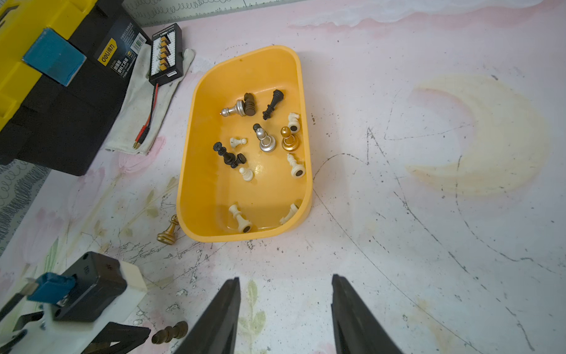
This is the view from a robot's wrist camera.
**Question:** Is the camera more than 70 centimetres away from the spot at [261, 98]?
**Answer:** No.

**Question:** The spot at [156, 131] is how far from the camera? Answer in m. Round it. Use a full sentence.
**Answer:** The spot at [156, 131] appears at a camera distance of 0.40 metres.

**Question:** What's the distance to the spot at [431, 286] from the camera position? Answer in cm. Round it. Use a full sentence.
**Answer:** From the viewpoint of this photo, the spot at [431, 286] is 21 centimetres away.

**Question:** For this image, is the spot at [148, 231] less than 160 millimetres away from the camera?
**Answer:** No.

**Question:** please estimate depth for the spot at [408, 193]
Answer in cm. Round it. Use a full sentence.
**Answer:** The camera is separated from the spot at [408, 193] by 24 centimetres.

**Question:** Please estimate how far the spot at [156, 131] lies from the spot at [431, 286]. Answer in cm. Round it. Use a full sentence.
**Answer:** Measured in 3D, the distance from the spot at [156, 131] to the spot at [431, 286] is 47 centimetres.

